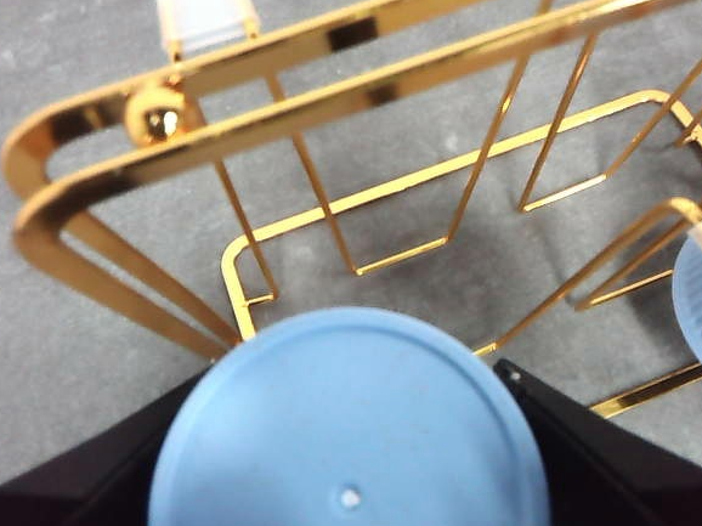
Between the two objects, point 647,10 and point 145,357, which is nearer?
point 647,10

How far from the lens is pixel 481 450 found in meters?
0.08

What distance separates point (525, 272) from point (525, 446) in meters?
0.17

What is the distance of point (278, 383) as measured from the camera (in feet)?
0.28

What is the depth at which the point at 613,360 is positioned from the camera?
0.23 m

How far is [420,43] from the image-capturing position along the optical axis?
0.30m

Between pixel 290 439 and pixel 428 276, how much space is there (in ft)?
0.57

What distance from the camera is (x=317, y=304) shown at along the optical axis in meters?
0.25

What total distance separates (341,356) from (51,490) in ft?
0.15

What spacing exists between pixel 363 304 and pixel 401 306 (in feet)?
0.06

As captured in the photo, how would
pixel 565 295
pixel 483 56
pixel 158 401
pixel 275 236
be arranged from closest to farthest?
1. pixel 483 56
2. pixel 158 401
3. pixel 565 295
4. pixel 275 236

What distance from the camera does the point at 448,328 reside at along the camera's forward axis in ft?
0.79

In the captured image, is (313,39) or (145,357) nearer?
(313,39)

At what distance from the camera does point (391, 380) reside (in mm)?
85

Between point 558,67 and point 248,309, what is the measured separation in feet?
0.65

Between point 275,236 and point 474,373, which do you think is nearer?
point 474,373

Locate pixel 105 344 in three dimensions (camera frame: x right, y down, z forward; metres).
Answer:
(-0.112, 0.037, 0.254)

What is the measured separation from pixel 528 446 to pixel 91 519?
6.4cm

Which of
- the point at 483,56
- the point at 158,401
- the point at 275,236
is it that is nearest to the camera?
the point at 483,56

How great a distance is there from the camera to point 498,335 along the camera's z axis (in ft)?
0.78

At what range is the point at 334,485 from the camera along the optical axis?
0.264 feet

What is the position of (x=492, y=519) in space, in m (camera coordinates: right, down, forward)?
(0.020, 0.037, 0.078)

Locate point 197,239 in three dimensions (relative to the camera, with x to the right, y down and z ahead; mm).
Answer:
(-74, -11, 269)
